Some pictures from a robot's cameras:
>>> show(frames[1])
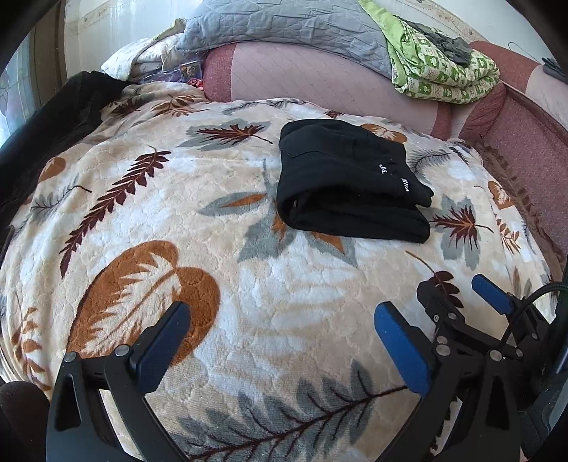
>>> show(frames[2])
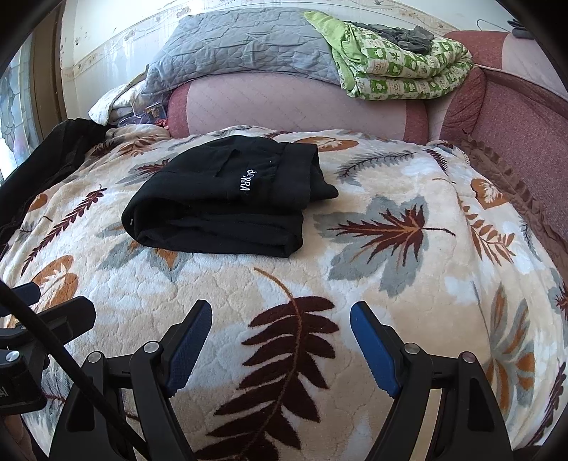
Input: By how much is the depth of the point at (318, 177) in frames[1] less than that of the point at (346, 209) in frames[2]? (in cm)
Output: 5.7
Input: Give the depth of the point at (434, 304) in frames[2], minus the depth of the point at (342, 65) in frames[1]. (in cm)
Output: -29.1
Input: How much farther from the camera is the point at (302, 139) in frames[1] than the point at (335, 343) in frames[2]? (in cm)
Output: 9.4
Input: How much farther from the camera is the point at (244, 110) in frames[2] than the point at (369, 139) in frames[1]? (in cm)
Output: 23.2
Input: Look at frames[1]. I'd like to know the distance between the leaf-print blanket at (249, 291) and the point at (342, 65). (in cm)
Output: 59.3
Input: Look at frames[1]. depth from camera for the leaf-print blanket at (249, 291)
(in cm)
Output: 15.7
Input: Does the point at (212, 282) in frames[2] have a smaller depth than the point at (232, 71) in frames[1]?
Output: yes
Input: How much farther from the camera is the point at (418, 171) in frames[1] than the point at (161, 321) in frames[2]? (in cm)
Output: 18.7
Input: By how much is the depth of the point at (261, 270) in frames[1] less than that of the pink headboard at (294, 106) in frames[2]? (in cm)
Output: 30.8
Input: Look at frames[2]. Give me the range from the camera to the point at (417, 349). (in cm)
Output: 6.7
